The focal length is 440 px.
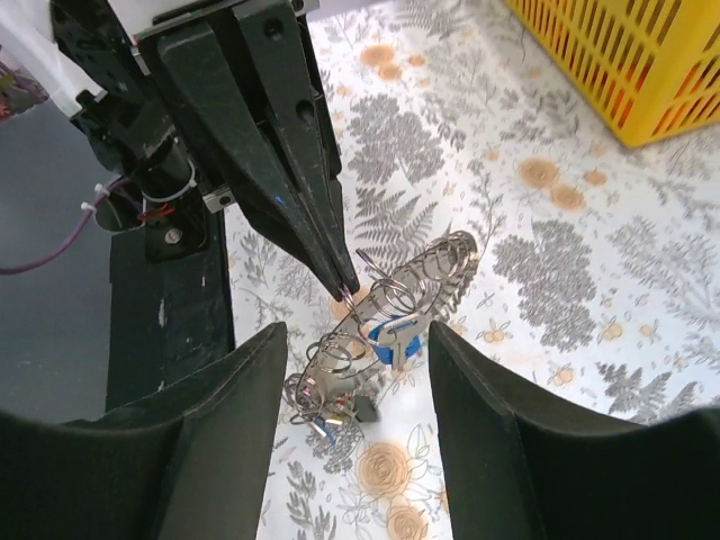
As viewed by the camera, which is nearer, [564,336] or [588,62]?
[564,336]

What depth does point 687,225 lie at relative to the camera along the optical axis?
15.87 inches

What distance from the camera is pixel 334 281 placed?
19.4 centimetres

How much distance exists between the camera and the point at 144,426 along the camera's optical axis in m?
0.062

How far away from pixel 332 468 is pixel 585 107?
1.509ft

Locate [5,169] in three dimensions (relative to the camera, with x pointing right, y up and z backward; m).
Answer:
(-0.482, 0.143, -0.592)

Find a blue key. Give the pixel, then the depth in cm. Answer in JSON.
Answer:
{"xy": [394, 340], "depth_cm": 20.8}

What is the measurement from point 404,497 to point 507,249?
0.776ft

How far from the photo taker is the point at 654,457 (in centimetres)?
3.8

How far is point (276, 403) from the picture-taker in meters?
0.126

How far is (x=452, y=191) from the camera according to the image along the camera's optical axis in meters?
0.460

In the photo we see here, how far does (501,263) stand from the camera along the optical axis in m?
0.412

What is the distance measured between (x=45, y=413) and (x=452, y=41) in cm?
62.8

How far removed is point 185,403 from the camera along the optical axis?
0.258 feet

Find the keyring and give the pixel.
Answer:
[433, 264]

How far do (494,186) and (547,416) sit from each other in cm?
41.6

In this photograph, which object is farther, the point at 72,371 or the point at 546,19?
the point at 546,19

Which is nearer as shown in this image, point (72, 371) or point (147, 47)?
point (147, 47)

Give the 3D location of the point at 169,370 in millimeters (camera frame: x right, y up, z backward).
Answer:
(-178, -89, -409)
